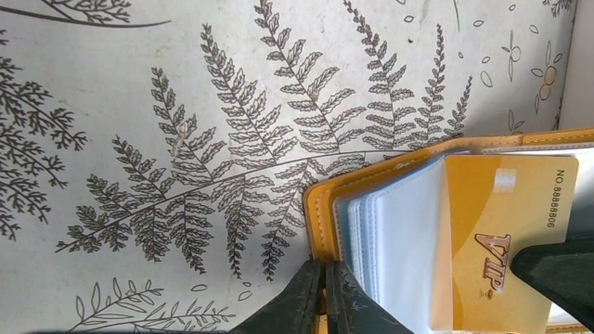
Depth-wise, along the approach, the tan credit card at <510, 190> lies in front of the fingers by 34 millimetres.
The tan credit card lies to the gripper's right.
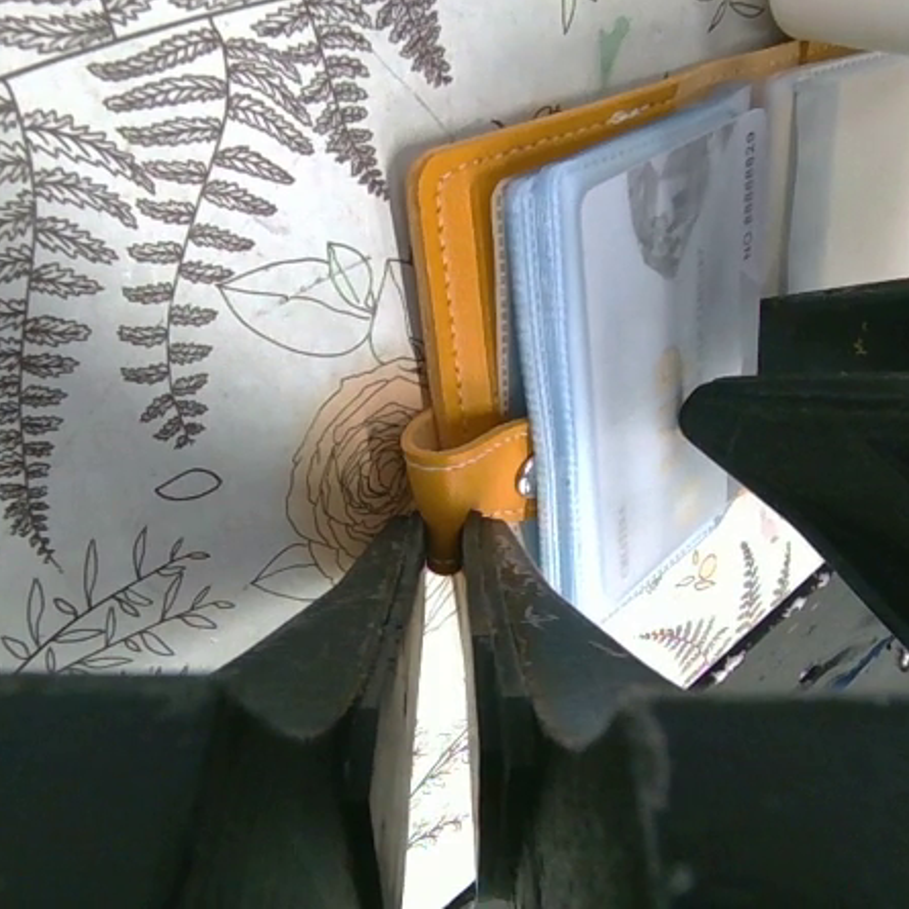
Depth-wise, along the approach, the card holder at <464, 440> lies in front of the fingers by 10 millimetres.
